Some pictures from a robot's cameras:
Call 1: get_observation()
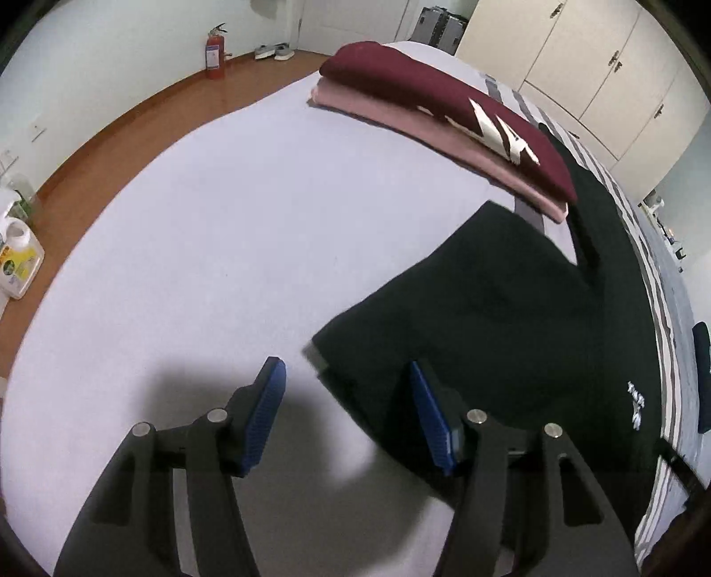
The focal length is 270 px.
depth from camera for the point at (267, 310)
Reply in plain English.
It's about 14 centimetres away.
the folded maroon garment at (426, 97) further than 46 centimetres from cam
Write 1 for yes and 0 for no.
0
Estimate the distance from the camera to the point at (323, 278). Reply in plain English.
16 centimetres, roughly.
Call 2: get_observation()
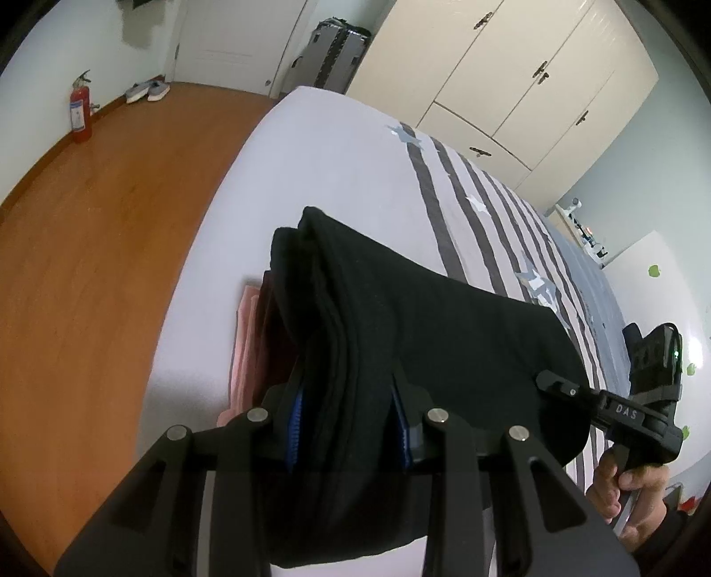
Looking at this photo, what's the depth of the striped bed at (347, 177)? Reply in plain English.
Approximately 38 centimetres.
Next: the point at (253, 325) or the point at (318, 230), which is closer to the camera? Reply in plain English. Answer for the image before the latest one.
Should be the point at (253, 325).
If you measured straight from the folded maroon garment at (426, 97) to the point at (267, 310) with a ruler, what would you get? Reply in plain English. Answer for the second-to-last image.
The distance is about 24 centimetres.
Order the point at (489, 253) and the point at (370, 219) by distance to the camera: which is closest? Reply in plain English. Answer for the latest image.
Closer: the point at (370, 219)
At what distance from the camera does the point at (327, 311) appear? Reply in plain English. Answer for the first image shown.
The depth is 15 centimetres.
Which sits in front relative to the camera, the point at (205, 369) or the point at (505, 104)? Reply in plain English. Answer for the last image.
The point at (205, 369) is closer to the camera.
